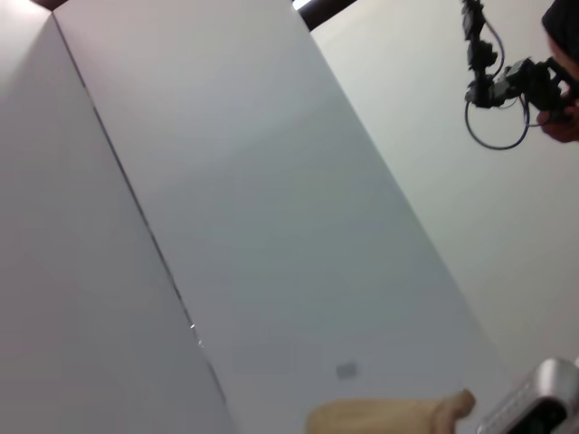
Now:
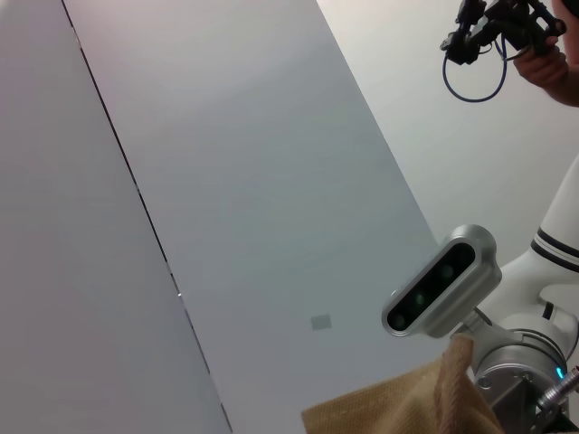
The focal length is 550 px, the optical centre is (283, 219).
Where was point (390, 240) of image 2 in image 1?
[410, 286]
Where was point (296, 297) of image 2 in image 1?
[318, 346]
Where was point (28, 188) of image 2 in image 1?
[55, 252]
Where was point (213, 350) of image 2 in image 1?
[236, 404]
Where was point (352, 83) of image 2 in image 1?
[364, 133]
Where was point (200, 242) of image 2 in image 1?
[219, 295]
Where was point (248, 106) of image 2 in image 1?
[263, 158]
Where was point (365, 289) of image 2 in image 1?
[389, 337]
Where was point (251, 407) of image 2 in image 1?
out of view
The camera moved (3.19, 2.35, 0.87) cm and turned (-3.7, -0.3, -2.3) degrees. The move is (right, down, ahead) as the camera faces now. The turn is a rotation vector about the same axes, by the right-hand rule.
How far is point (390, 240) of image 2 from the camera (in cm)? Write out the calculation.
Match in image 1: (410, 286)
Lens distortion: small
Without the rotation = (410, 286) rotated by (3.7, 0.3, 2.3) degrees = (410, 255)
Shift in x = 410 - 390 = 20 px
Pixels from centre = 410 - 283 = 127 px
Depth = (focal length * move right - pixels from centre * move ahead) / shift = (550 * 3.19 - 127 * 0.87) / 20 = (1754.5 - 110.49) / 20 = 1644.01 / 20 = 82.2 cm
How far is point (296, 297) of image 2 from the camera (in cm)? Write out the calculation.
Match in image 1: (318, 346)
Lens distortion: small
Without the rotation = (318, 346) rotated by (3.7, 0.3, 2.3) degrees = (316, 310)
Shift in x = 316 - 296 = 20 px
Pixels from centre = 316 - 283 = 33 px
Depth = (focal length * move right - pixels from centre * move ahead) / shift = (550 * 3.19 - 33 * 0.87) / 20 = (1754.5 - 28.71) / 20 = 1725.79 / 20 = 86.3 cm
